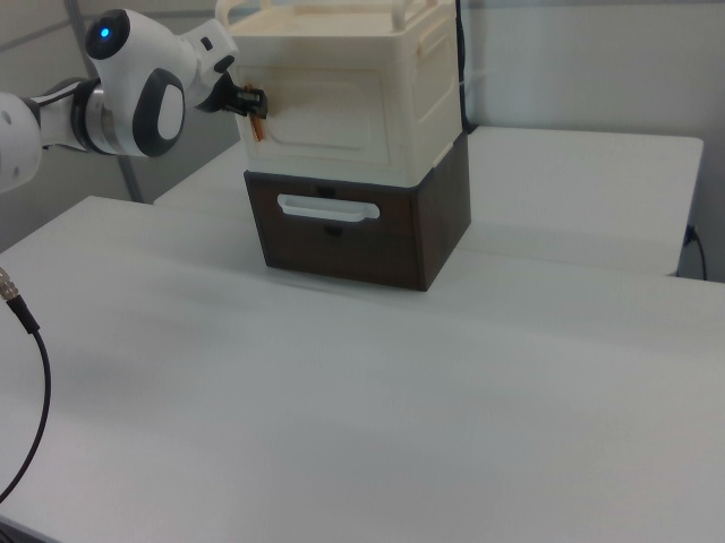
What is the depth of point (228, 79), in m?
1.044
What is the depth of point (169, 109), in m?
0.900
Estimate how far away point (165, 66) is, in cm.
90.3
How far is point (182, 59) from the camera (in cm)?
93.5
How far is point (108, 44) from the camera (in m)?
0.849
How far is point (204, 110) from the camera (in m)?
1.055
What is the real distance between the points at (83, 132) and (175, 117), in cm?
12.3
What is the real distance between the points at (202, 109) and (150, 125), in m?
0.180
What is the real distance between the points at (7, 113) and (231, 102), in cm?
44.0
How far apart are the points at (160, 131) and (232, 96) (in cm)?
19.7
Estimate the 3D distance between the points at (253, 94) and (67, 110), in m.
0.282
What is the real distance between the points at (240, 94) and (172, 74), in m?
0.169
